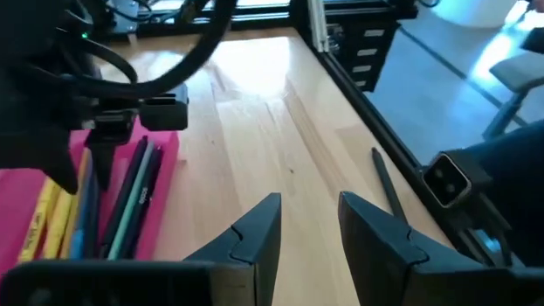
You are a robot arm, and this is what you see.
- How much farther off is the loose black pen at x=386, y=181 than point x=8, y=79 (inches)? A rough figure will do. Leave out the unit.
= 7
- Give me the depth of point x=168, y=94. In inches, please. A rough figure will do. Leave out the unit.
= 9
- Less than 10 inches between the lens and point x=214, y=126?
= No.
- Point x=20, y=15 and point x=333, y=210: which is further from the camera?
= point x=333, y=210
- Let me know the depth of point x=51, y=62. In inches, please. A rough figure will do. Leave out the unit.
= 6
